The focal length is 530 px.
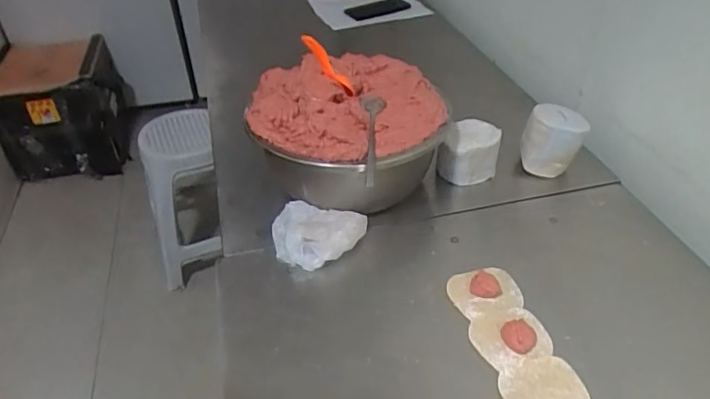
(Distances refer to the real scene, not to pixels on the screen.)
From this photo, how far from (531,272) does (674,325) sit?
0.162 meters

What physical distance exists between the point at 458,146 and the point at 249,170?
1.260 feet

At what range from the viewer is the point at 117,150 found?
224.7 centimetres

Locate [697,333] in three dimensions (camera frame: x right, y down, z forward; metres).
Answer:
(0.372, 0.146, 0.578)

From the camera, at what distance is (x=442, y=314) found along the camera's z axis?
628 mm

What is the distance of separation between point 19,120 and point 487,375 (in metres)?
2.095

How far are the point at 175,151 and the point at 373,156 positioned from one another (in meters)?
0.987

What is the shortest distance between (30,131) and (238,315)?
6.035 feet

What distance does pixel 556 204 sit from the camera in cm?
76.5

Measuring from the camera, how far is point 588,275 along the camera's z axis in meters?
0.656

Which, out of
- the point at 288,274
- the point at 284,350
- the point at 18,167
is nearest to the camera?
the point at 284,350

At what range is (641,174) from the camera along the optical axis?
0.802 m

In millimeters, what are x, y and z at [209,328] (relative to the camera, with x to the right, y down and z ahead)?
(-424, 379, 1549)

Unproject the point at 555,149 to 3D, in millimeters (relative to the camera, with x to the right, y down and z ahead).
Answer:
(304, -77, 806)

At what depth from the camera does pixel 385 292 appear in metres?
0.655

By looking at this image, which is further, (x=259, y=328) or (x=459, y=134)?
(x=459, y=134)

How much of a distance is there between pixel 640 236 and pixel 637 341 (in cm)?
16.2

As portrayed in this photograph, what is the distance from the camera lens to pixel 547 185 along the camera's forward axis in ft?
2.634

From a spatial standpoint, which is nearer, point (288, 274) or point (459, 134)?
point (288, 274)

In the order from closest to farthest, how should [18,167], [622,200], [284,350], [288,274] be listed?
1. [284,350]
2. [288,274]
3. [622,200]
4. [18,167]

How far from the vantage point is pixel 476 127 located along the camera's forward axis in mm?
804

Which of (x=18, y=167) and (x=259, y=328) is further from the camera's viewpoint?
(x=18, y=167)

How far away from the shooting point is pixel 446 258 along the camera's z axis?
695mm
